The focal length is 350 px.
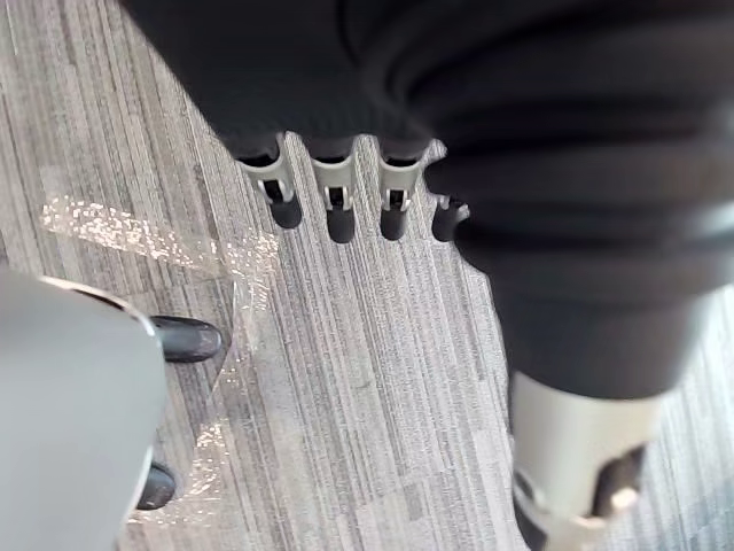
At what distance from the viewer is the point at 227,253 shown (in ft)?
1.758

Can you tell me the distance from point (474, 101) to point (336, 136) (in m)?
0.046

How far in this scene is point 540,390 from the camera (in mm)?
72

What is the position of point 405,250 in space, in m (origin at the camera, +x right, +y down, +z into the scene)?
(0.053, -0.065, 0.628)

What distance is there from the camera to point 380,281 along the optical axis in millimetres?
609

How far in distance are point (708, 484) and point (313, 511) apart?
3.162 ft

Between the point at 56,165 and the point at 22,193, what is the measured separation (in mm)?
56

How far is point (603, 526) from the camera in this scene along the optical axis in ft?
0.256

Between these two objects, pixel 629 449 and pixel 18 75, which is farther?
pixel 18 75

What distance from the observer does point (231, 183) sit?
0.542m

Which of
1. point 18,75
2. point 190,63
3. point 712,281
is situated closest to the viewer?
point 712,281

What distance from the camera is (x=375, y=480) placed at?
0.585 metres

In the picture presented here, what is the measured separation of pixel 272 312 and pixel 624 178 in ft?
1.797

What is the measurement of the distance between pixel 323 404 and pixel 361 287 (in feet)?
0.669

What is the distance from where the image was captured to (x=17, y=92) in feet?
1.519

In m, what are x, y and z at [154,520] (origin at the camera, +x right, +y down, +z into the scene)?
(-0.315, 0.331, 0.489)

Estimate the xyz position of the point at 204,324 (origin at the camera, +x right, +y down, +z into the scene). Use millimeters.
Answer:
(-232, 51, 467)

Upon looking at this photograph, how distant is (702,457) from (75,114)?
56.27 inches

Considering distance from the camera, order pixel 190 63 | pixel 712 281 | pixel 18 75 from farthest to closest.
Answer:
pixel 18 75 > pixel 190 63 > pixel 712 281

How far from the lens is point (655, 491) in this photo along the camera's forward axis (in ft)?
2.548

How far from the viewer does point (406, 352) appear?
0.616m

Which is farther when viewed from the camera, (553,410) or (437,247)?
(437,247)

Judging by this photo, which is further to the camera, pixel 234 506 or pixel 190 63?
pixel 234 506
